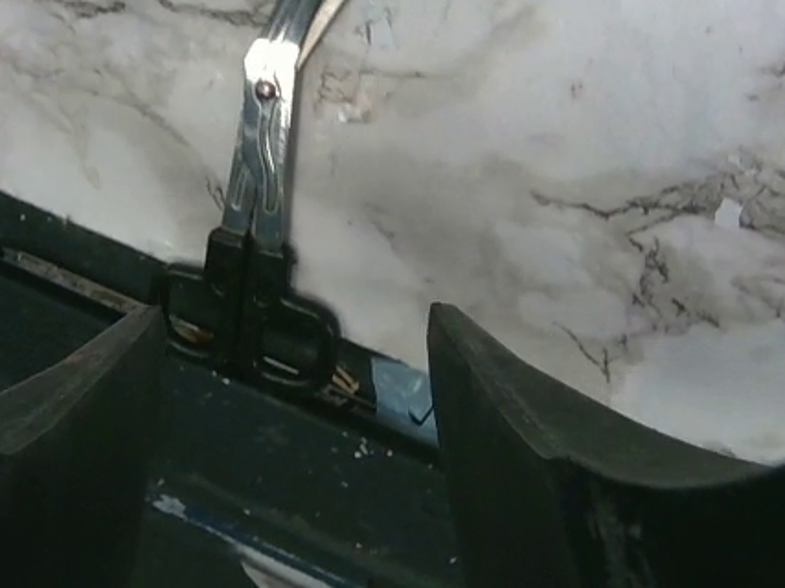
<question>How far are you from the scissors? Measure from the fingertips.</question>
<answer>70 mm.</answer>
